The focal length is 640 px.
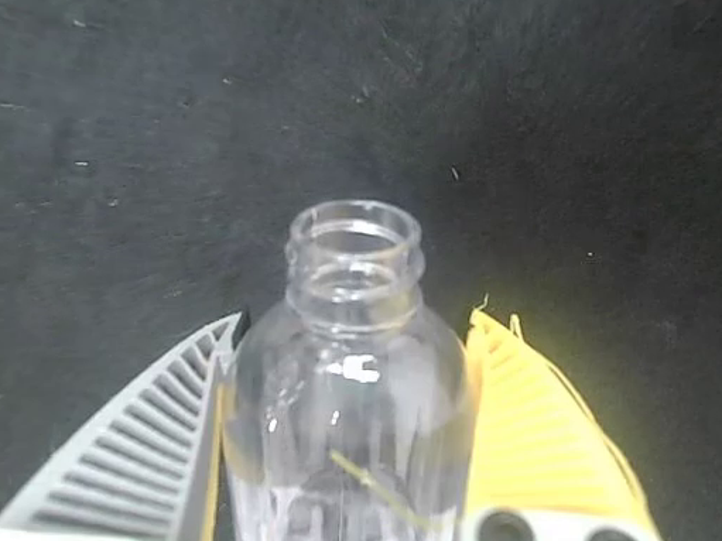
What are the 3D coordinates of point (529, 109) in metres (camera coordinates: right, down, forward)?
(0.040, -0.039, 0.155)

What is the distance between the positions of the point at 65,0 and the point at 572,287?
0.145 meters

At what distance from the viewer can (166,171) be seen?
16.2 cm

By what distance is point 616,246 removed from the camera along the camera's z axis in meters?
0.170

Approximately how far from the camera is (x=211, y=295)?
0.583ft

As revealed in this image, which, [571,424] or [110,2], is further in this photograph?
[110,2]

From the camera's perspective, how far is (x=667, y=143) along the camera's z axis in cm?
15.8

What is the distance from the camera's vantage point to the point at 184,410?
101 mm

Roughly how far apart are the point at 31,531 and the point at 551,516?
6.2cm

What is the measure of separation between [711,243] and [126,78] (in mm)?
153

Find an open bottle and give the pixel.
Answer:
[348, 438]

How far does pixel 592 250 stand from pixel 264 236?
0.086 meters

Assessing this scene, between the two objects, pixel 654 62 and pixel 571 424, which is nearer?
pixel 571 424

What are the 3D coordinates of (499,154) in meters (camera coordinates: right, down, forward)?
(0.034, -0.029, 0.160)

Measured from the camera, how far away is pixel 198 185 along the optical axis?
6.46 inches

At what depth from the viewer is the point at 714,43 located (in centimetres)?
14.8

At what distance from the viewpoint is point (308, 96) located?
154 mm
